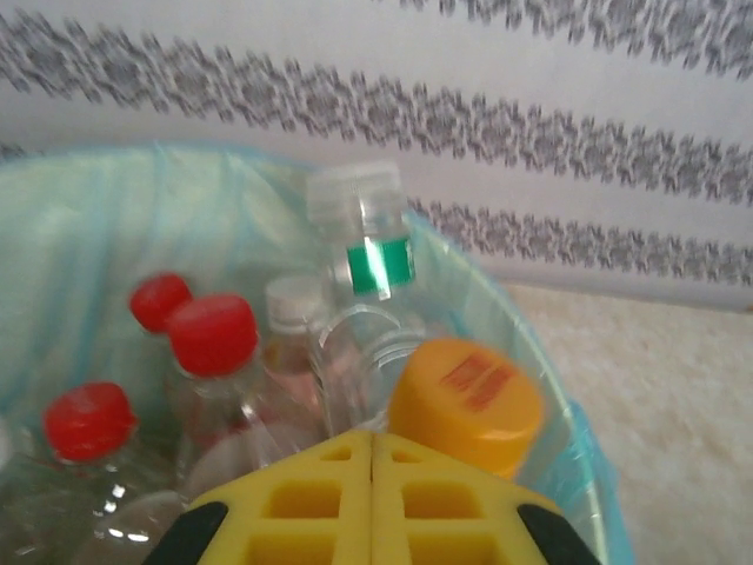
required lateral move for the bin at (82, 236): left
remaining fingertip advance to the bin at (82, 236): 12.9 cm
